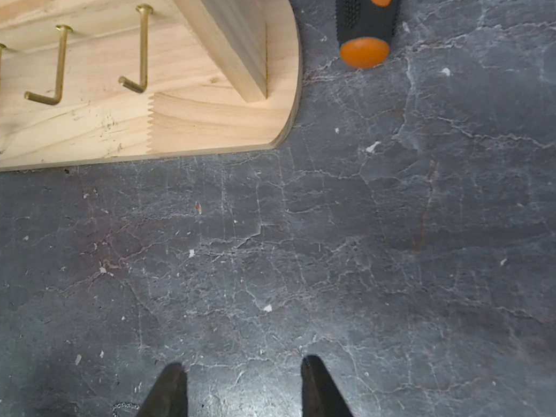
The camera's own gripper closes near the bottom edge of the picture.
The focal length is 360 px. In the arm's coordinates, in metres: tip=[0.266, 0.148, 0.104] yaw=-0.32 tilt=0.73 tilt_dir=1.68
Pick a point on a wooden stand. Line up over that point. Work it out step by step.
Wooden stand: at (219, 101)
Spot straight below the gripper: (308, 330)
Gap right in the picture ≈ -0.045 m
Gap up in the picture ≈ 0.116 m
Picture right, in the arm's axes = (cos(yaw), sin(yaw)) = (cos(-0.32), sin(-0.32)) = (0.949, -0.315)
Picture up, in the arm's axes = (-sin(yaw), cos(yaw)) = (0.315, 0.949)
Move = gap right × picture right + gap up × picture up = -0.045 × (0.949, -0.315) + 0.116 × (0.315, 0.949) = (-0.006, 0.124) m
Target = tip + move = (0.266, 0.148) + (-0.006, 0.124) = (0.260, 0.272) m
Distance to move = √((-0.006)² + 0.124²) = 0.124 m
Lined up to begin with (within 0.02 m)? 0.124 ≥ 0.02, so no
